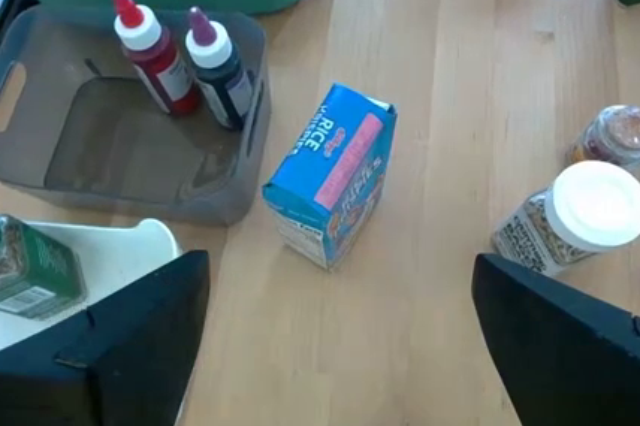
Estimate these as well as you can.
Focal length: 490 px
1. Find the left/right offset of the green-capped jar relative to the tips of the gripper. Report lengths in meters. Count right as positive.
-0.177
2. How far should I advance the hand so its fingertips are level with the blue carton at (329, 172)? Report lengths in meters.
0.129
3. What forward distance along the approach axis separates the fingertips from the green-capped jar? Report lengths in meters.
0.146
